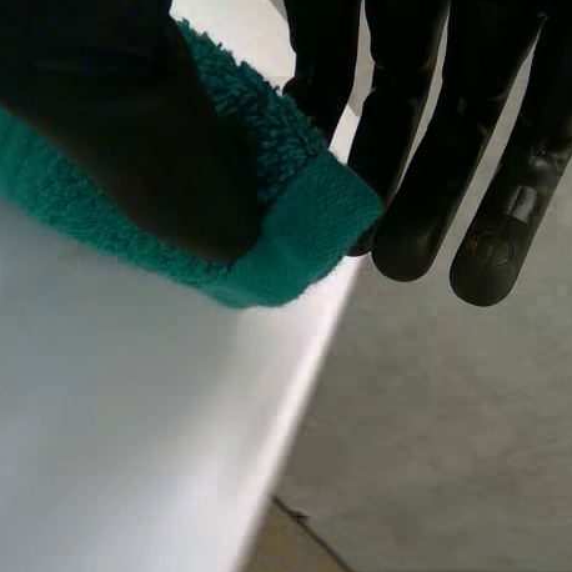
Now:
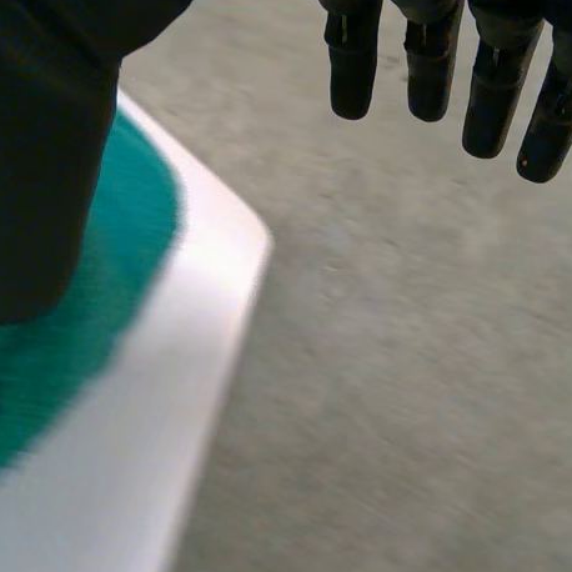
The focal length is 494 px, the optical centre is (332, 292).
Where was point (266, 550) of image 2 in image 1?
[349, 438]
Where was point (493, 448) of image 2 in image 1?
[563, 396]
